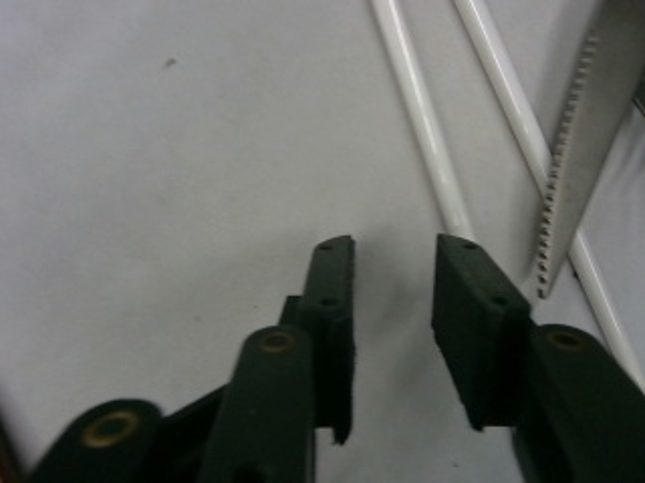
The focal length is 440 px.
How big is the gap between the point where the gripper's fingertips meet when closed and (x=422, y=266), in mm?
10

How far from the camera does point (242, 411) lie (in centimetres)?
5.6

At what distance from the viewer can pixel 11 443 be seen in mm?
115

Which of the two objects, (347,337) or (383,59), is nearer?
(347,337)

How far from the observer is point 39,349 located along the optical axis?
11.6cm

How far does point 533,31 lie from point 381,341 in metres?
0.098

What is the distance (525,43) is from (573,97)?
0.023 meters

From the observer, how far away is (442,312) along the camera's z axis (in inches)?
3.58

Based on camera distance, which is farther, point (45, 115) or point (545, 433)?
point (45, 115)

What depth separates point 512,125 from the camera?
12.0 cm

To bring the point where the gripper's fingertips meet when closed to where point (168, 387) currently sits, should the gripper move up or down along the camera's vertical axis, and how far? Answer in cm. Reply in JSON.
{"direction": "down", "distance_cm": 3.0}

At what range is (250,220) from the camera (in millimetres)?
118

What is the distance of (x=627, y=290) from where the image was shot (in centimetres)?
11.9

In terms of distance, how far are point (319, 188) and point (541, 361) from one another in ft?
0.239

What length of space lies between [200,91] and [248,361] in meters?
0.082

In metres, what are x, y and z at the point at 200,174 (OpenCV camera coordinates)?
(-0.032, -0.018, 0.118)

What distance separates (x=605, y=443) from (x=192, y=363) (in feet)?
0.315

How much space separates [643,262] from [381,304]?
7.8 centimetres

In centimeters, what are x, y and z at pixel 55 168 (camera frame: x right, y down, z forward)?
(-6.8, -1.9, 11.8)

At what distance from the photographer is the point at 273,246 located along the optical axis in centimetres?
11.8

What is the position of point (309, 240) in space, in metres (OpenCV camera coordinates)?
(-0.003, 0.000, 0.118)

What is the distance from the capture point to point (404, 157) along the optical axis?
4.70 inches

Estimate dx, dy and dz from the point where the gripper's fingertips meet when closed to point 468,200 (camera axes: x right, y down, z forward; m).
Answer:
(0.022, -0.019, 0.007)

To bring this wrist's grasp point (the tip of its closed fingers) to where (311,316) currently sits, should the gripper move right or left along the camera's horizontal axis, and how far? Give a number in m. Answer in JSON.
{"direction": "left", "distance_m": 0.021}

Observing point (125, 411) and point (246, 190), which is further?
point (246, 190)
